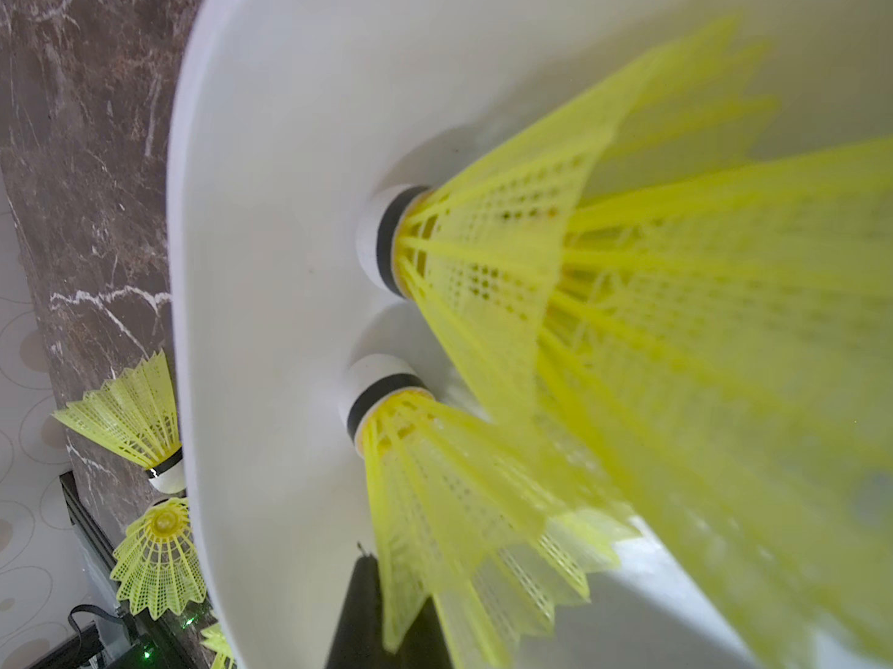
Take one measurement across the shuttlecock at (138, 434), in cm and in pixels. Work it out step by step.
True size ≈ 7.6 cm
Opposite edges: (107, 381), (173, 493)
Size in pixels = sqrt((173 - 107)^2 + (493 - 381)^2) = 130 px
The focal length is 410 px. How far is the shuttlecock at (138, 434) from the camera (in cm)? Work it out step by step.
Depth = focal length * true size / size in pixels = 410 * 7.6 / 130 = 24.0 cm
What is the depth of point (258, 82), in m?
0.065
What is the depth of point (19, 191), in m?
0.389
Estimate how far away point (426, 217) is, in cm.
8.2
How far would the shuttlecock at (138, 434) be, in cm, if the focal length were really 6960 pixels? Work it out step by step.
Depth = focal length * true size / size in pixels = 6960 * 7.6 / 130 = 406.9 cm
